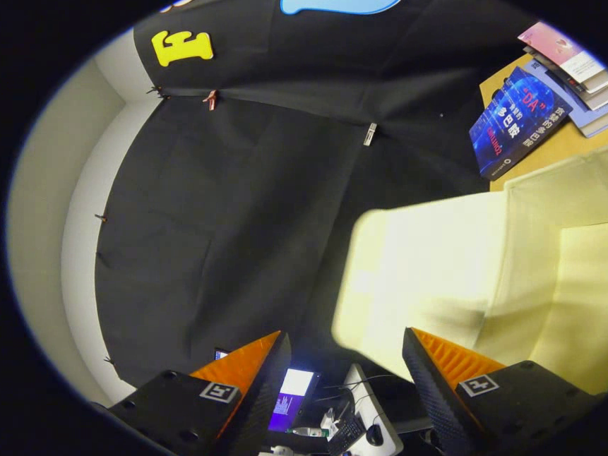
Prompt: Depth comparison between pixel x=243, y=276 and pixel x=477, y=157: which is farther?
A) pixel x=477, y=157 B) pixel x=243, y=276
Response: B

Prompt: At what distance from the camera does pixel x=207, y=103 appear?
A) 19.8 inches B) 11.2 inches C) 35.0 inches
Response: C

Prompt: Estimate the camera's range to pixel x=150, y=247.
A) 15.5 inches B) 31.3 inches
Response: B

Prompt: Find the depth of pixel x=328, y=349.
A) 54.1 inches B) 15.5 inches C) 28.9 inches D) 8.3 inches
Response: C

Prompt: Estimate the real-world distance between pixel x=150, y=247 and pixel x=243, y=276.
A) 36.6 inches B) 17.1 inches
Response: B

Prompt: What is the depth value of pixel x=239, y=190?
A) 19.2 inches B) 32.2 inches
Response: B

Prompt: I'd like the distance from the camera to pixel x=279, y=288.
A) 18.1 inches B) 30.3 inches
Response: B

